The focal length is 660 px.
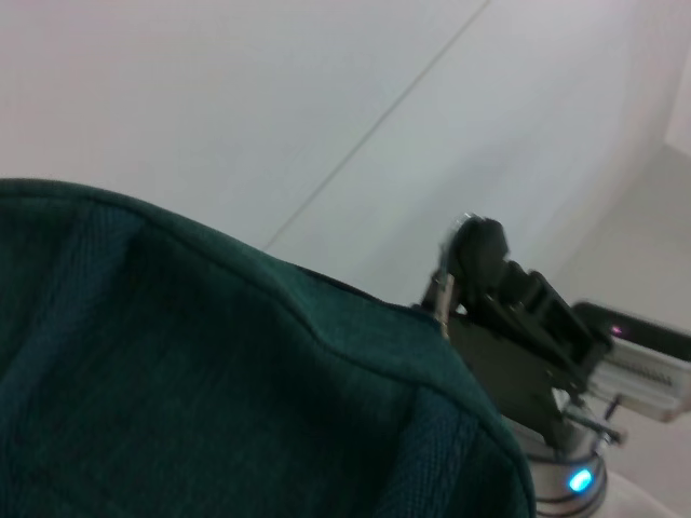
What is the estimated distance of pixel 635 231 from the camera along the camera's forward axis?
158.9 cm

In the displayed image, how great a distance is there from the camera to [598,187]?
142.3 centimetres

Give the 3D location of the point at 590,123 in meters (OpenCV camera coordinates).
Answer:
(0.437, -0.242, 1.156)

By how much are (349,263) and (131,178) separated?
14.80 inches

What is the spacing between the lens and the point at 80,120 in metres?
0.450

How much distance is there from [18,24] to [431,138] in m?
0.511

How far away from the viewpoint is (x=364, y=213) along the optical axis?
78.9 cm

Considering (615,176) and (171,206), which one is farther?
(615,176)

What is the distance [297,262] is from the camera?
2.443 ft

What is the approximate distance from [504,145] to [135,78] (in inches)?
24.77

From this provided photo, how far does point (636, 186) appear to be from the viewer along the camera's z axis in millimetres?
1609

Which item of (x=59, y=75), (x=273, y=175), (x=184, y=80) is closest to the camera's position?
(x=59, y=75)

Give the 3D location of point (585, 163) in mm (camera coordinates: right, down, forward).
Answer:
(472, -189, 1269)

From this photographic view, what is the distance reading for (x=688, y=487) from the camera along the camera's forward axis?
58.40 inches

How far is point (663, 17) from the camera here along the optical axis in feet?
3.647

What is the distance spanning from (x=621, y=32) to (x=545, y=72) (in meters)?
0.210

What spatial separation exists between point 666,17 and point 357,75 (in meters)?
0.765

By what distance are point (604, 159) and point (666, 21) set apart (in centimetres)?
29.1

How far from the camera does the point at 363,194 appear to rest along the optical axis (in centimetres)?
76.3

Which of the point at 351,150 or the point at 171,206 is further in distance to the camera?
the point at 351,150

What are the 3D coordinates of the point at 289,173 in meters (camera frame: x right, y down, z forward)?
(-0.048, -0.087, 0.643)

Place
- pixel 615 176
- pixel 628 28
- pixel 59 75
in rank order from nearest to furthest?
pixel 59 75 → pixel 628 28 → pixel 615 176

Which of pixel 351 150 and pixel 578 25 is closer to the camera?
pixel 351 150
